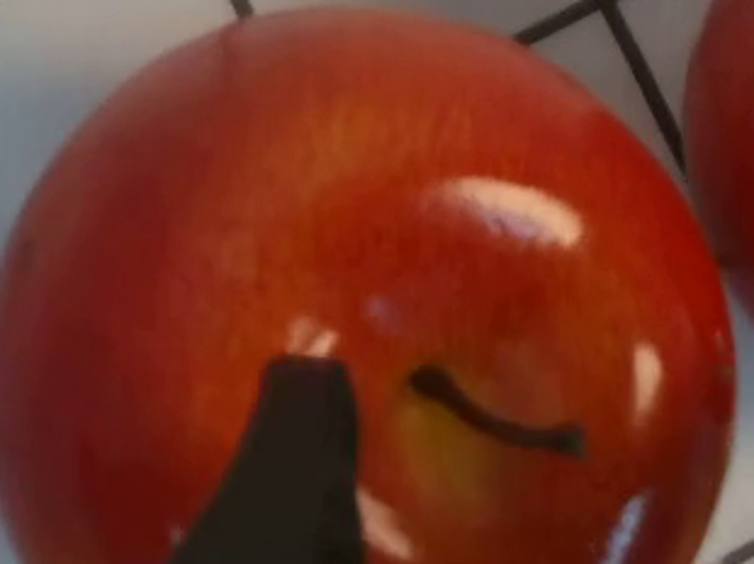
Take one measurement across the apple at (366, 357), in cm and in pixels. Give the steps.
Physical size ≈ 7.5 cm
Endpoints: (0, 271), (729, 444)
Apparent size = √((729 - 0)² + (444 - 271)²) = 749 px
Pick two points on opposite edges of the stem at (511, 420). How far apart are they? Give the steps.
Physical size ≈ 1.8 cm
Endpoints: (409, 379), (584, 451)
Apparent size = √((584 - 409)² + (451 - 379)²) = 189 px
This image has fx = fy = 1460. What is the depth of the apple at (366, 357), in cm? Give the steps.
Distance from the camera = focal length × physical size / apparent size = 1460 × 7.5 / 749 = 14.6 cm
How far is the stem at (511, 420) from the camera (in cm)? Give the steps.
Distance from the camera = focal length × physical size / apparent size = 1460 × 1.8 / 189 = 13.9 cm
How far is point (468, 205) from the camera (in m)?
0.137
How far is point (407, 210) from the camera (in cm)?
13.6
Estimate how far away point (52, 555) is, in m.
0.141
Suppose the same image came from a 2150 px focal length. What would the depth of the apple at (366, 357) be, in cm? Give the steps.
Distance from the camera = focal length × physical size / apparent size = 2150 × 7.5 / 749 = 21.5 cm
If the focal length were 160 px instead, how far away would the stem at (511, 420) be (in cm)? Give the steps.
Distance from the camera = focal length × physical size / apparent size = 160 × 1.8 / 189 = 1.5 cm
